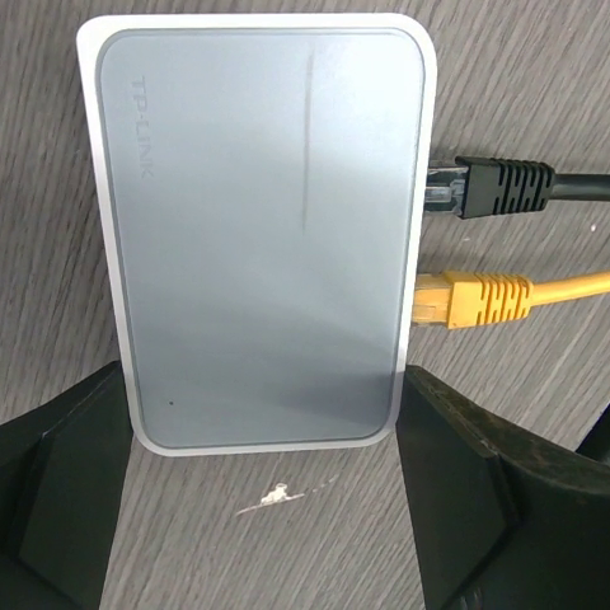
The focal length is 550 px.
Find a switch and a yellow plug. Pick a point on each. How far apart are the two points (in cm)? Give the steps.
Switch: pixel (259, 229), depth ≈ 11.9 cm
Yellow plug: pixel (477, 299), depth ≈ 13.8 cm
Difference across the image ≈ 5.6 cm
Depth difference = 13.8 - 11.9 = 1.9 cm
Total distance = √(difference across the image² + depth difference²) = √(5.6² + 1.9²) = 5.9 cm
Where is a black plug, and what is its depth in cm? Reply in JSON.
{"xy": [494, 189], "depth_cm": 13.1}
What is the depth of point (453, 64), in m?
0.134
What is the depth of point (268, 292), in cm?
12.6
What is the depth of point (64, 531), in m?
0.097
